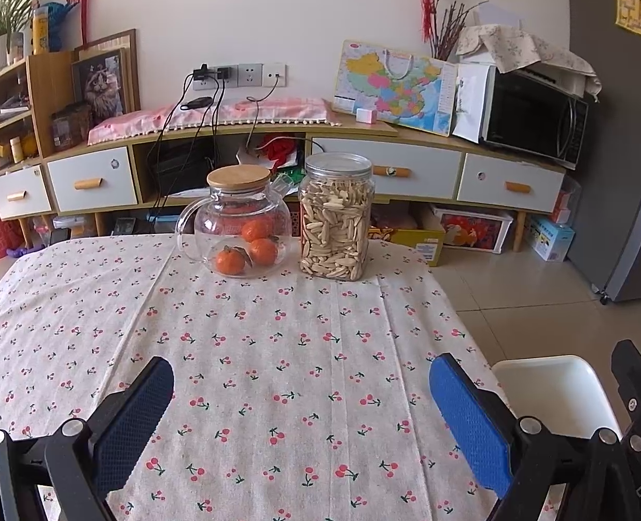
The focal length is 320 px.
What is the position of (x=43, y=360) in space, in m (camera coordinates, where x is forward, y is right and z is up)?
(0.259, -0.329, -0.117)

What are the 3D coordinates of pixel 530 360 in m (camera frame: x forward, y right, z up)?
(0.374, 0.308, -0.141)

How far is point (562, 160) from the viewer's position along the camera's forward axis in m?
0.868

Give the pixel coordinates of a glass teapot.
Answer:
[238,224]

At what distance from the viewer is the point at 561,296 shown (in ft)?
3.056

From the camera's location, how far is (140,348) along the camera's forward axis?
0.986 ft

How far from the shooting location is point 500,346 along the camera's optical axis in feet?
2.447

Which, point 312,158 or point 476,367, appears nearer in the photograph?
point 476,367

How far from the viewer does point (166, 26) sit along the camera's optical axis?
2.730 feet

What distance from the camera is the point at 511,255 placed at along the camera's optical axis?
1134 mm

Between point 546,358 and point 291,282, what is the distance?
398 millimetres

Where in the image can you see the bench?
[256,369]

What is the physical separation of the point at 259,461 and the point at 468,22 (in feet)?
4.471

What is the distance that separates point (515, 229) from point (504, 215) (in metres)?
0.107

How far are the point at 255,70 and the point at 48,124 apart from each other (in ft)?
2.596

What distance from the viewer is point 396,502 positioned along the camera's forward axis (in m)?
0.193

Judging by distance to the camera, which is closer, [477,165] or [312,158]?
[312,158]

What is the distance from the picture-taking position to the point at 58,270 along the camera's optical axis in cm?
40.2
